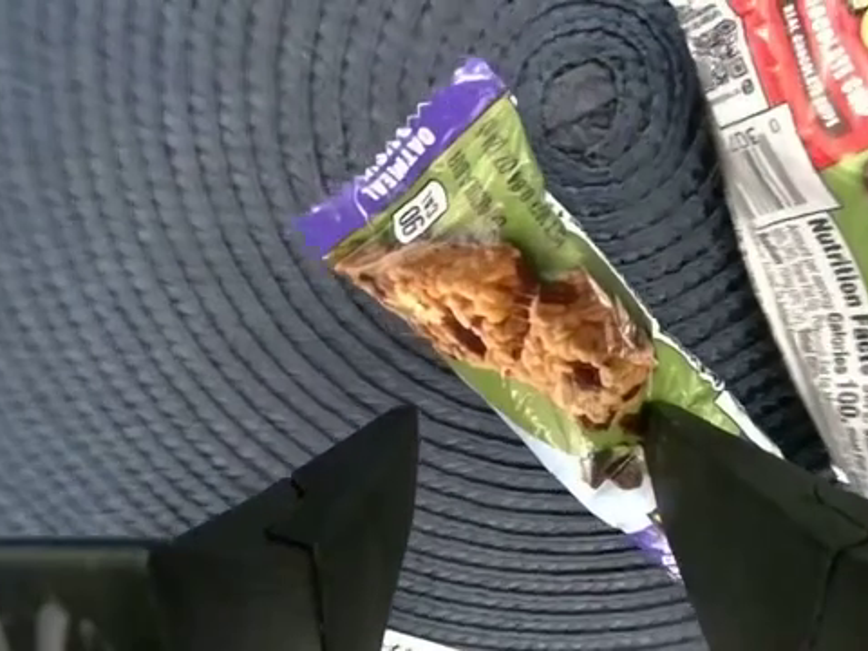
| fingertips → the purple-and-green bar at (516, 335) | 22 mm. |
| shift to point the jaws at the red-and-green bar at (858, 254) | Right 50 mm and up 35 mm. |
